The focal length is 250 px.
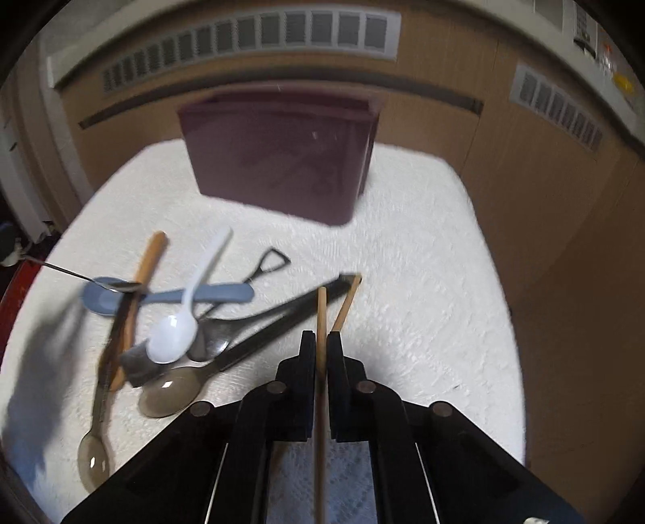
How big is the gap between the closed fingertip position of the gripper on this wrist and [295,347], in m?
0.02

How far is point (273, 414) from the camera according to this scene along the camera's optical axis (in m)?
0.07

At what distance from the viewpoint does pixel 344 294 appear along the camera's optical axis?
163mm

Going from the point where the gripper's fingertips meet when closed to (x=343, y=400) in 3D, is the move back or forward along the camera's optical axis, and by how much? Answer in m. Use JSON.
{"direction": "back", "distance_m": 0.053}

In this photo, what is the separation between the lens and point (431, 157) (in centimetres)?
30.9

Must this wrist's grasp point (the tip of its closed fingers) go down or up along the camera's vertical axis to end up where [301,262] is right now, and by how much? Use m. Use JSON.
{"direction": "up", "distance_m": 0.045}

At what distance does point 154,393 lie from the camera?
0.348ft

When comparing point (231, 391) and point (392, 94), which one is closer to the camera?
point (231, 391)

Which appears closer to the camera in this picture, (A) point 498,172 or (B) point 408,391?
(B) point 408,391

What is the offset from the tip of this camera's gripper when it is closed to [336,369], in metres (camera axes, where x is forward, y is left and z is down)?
(-0.038, -0.005, 0.001)

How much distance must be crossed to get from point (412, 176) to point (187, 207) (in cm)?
25.1

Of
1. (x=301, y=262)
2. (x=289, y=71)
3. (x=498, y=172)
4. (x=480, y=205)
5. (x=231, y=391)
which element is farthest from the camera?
(x=480, y=205)

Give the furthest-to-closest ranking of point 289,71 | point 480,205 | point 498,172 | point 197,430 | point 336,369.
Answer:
point 480,205 > point 498,172 > point 289,71 > point 336,369 > point 197,430

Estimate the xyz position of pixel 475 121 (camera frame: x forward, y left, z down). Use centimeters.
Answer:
(28.7, -25.1, -24.6)

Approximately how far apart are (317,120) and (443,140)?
29.2cm

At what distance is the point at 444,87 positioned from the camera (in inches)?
10.32

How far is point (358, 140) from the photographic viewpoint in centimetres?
15.9

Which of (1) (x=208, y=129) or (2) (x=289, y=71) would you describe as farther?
(2) (x=289, y=71)

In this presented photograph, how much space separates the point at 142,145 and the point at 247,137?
421 mm

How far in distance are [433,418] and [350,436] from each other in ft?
0.09

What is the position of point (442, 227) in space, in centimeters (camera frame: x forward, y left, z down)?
(21.1, -11.4, -4.4)

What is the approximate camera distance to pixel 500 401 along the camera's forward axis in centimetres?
11.5

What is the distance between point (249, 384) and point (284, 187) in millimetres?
157

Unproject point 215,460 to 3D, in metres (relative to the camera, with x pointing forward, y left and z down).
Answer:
(0.055, 0.032, 0.057)

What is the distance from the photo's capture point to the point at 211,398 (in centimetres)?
11.7

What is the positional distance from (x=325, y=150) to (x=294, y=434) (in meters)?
0.18

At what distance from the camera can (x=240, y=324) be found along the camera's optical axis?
14.3 cm
